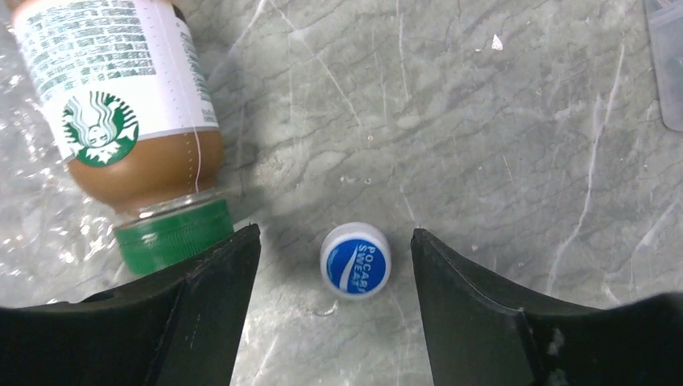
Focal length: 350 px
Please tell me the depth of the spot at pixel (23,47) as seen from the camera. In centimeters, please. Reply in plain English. The distance between the lens and the spot at pixel (23,47) is 10.7cm.
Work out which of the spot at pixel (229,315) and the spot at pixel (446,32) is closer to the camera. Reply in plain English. Between the spot at pixel (229,315) and the spot at pixel (446,32), the one more in the foreground is the spot at pixel (229,315).
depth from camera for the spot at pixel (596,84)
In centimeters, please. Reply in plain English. The estimated depth of the spot at pixel (596,84) from the camera is 14.6cm.
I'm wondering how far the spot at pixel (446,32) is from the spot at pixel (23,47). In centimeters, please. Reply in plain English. A straight line from the spot at pixel (23,47) to the spot at pixel (446,32) would be 14.9cm long.
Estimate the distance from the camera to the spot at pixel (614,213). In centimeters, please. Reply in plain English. In camera coordinates, the spot at pixel (614,213) has a depth of 15.1cm.
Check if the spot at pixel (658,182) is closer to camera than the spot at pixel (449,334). Nope.
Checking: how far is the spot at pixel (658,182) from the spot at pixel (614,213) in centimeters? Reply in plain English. The spot at pixel (658,182) and the spot at pixel (614,213) are 2.2cm apart.
